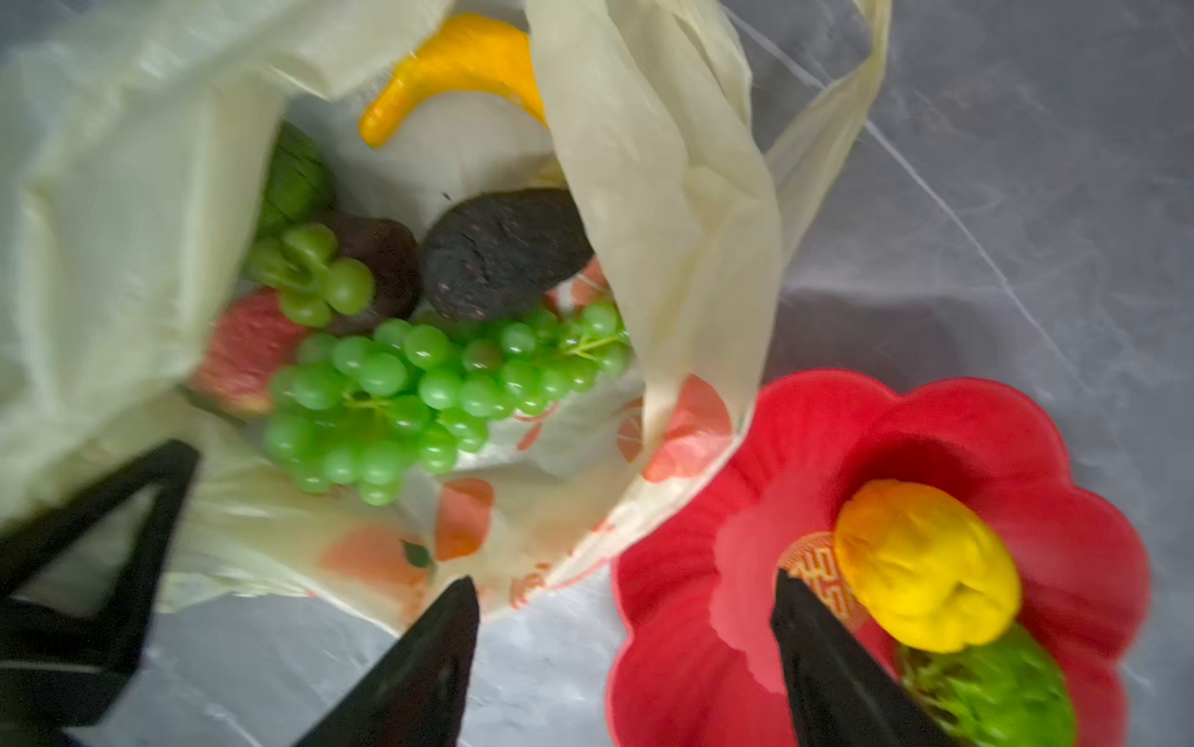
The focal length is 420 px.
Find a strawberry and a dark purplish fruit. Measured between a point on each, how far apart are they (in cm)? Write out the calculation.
Strawberry: pixel (245, 350), depth ~ 18.5 cm
Dark purplish fruit: pixel (387, 265), depth ~ 18.9 cm
Gap in the image plane ~ 7.1 cm
Depth gap = 18.9 - 18.5 = 0.4 cm
Total distance = sqrt(gap in the image plane**2 + depth gap**2) = sqrt(7.1**2 + 0.4**2) = 7.1 cm
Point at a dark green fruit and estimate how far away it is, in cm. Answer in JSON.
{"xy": [295, 180], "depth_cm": 18.6}
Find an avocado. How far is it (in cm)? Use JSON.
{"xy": [504, 253], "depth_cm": 18.4}
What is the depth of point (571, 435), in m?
0.227
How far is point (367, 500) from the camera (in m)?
0.194
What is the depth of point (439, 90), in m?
0.206
